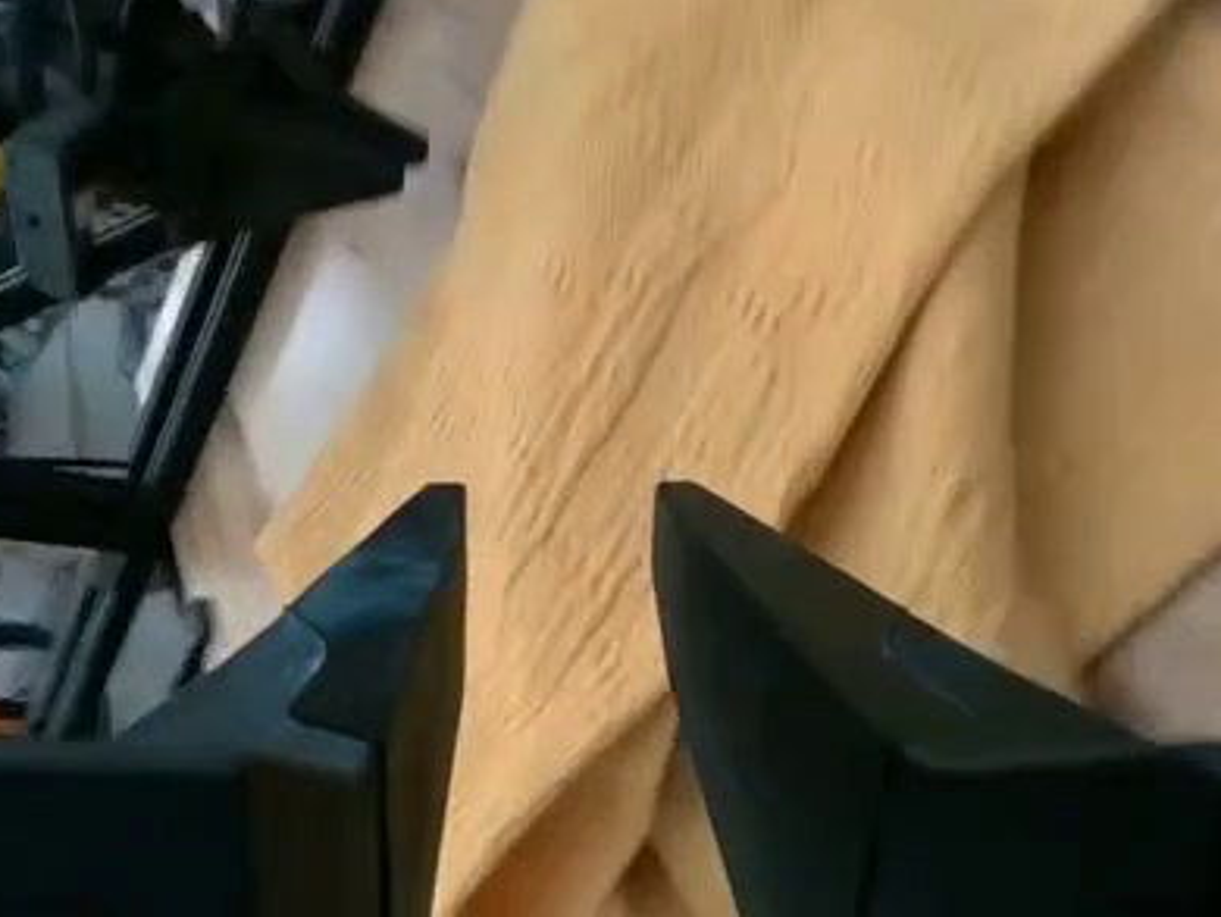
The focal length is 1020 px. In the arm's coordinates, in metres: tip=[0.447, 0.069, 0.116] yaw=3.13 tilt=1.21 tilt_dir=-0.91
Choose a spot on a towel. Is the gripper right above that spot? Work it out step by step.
Towel: pixel (856, 261)
Spot straight below the gripper: (1172, 640)
Gap right in the picture ~ -0.026 m
Gap up in the picture ~ 0.079 m
Picture right, in the arm's axes = (cos(yaw), sin(yaw)) = (cos(3.13), sin(3.13)) = (-1.000, 0.012)
Picture up, in the arm's axes = (-sin(yaw), cos(yaw)) = (-0.012, -1.000)
Move = gap right * picture right + gap up * picture up = -0.026 * (-1.000, 0.012) + 0.079 * (-0.012, -1.000) = (0.025, -0.079) m
Target = tip + move = (0.447, 0.069) + (0.025, -0.079) = (0.472, -0.010) m
Distance to move = sqrt(0.025**2 + (-0.079)**2) = 0.083 m
Lined up (within 0.02 m)? 0.083 >= 0.02, so no
